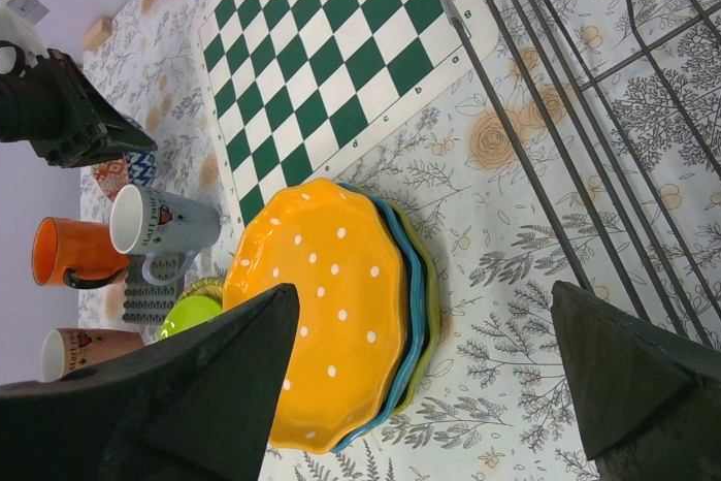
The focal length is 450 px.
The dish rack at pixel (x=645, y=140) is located 187 mm from the end effector's fingertips.
